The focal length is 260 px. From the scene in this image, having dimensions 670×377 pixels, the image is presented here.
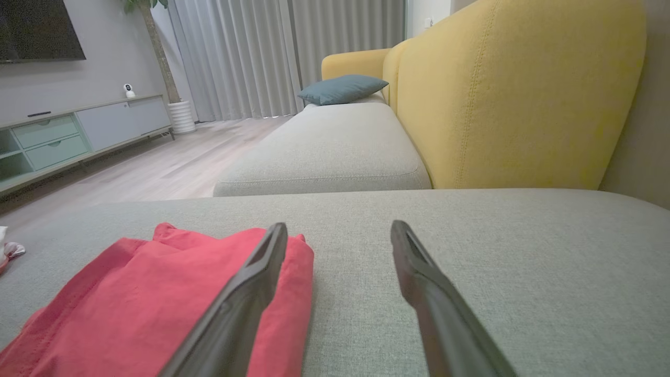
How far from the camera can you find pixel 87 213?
477mm

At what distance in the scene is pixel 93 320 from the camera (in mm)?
179

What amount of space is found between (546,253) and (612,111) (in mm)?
383

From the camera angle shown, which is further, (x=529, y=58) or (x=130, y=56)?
(x=130, y=56)

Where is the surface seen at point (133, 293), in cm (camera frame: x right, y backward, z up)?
(-15.2, -19.0, -6.3)

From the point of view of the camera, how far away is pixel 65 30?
198.5 cm

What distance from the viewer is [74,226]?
428mm

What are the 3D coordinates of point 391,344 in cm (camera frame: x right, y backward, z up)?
(4.0, -18.6, -9.8)

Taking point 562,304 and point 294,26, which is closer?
point 562,304

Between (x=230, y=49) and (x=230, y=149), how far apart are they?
2.02 m

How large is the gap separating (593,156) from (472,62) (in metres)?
0.29

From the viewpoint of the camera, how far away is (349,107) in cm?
134.9

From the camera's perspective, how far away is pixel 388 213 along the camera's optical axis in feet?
1.14

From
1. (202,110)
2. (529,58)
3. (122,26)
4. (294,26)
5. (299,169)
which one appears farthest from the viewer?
(202,110)

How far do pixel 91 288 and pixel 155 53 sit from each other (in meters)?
3.74

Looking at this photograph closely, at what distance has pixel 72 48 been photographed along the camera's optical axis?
206.4cm

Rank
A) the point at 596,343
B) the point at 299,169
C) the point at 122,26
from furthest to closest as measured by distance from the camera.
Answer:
the point at 122,26 → the point at 299,169 → the point at 596,343

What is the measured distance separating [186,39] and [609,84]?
4.38 m

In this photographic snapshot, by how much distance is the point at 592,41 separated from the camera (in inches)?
14.99

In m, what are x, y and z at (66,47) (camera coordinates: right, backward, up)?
(-2.254, -2.015, 1.356)

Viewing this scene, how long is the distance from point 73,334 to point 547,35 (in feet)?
2.20

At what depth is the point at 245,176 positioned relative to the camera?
0.65 m

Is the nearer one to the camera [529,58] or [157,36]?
[529,58]
